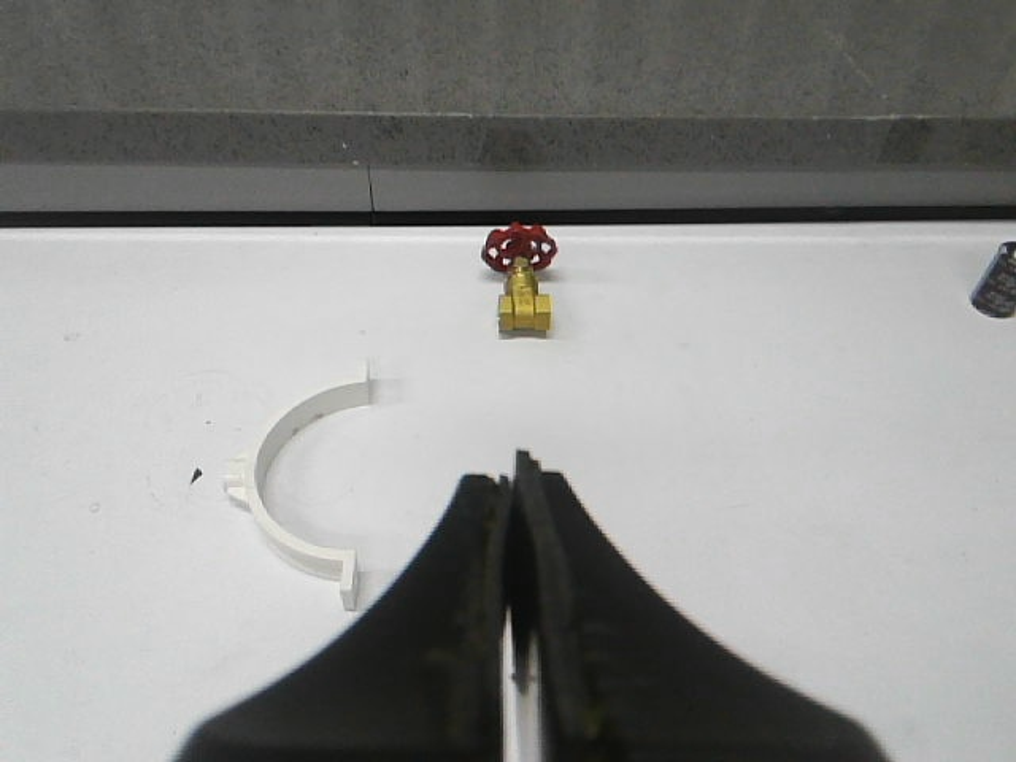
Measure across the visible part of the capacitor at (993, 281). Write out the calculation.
Real span ≈ 4.2 cm
Edges: (993, 257), (993, 316)
Span in the image = 316 − 257 = 59 px
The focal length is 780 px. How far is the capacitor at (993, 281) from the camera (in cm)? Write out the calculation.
Distance from the camera = focal length × real span ÷ span in the image = 780 × 4.2 ÷ 59 = 55.5 cm
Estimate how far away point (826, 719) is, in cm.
6.2
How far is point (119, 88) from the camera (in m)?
0.531
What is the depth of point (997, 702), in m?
0.352
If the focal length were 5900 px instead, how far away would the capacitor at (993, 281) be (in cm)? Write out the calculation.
Distance from the camera = focal length × real span ÷ span in the image = 5900 × 4.2 ÷ 59 = 420.0 cm
